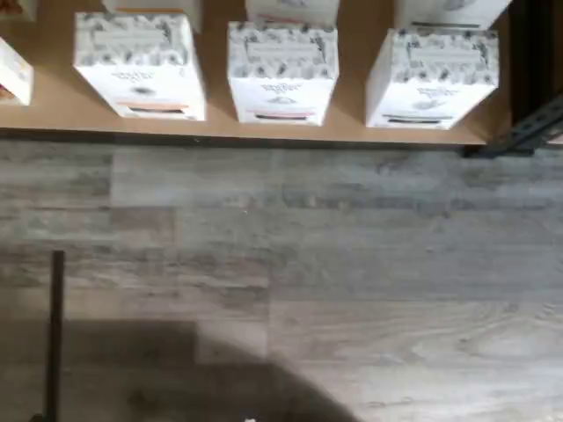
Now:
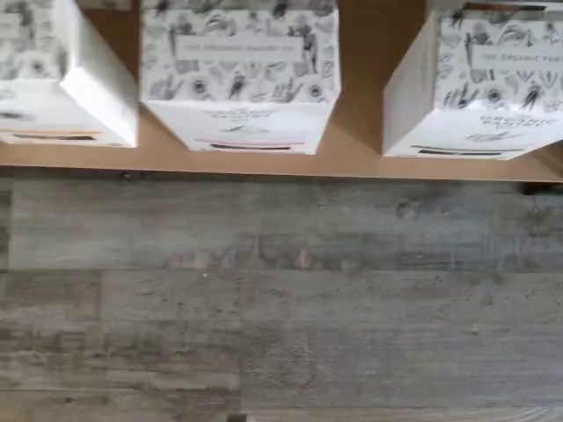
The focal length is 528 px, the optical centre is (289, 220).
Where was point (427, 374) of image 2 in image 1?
[397, 279]
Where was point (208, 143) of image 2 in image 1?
[254, 114]
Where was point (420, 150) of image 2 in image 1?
[388, 119]
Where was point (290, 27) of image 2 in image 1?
[311, 38]
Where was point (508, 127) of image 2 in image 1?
[434, 96]
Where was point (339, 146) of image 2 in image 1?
[337, 120]
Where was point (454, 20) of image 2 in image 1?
[400, 34]
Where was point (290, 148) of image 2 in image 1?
[306, 118]
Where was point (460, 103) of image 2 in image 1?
[404, 79]
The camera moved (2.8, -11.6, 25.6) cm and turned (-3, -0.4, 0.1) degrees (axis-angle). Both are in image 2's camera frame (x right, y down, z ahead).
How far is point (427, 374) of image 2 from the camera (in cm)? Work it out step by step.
Match in image 1: (397, 279)
Lens distortion: small
Without the rotation = (397, 279) rotated by (3, 0.4, -0.1) degrees = (400, 251)
Parallax in y = 251 − 374 = -123 px
Pixels from centre = 251 − 220 = 31 px
Depth = (focal length × move down − pixels from centre × move ahead) ÷ parallax = (528 × (-11.6) − 31 × 25.6) ÷ (-123) = (-6124.8 − 793.6) ÷ (-123) = -6918.4 ÷ (-123) = 56.2 cm
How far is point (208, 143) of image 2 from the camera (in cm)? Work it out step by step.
Match in image 1: (254, 114)
Lens distortion: small
Without the rotation = (254, 114) rotated by (3, 0.4, -0.1) degrees = (257, 85)
Parallax in y = 85 − 143 = -58 px
Pixels from centre = 85 − 220 = -135 px
Depth = (focal length × move down − pixels from centre × move ahead) ÷ parallax = (528 × (-11.6) − (-135) × 25.6) ÷ (-58) = (-6124.8 − (-3456)) ÷ (-58) = -2668.8 ÷ (-58) = 46.0 cm
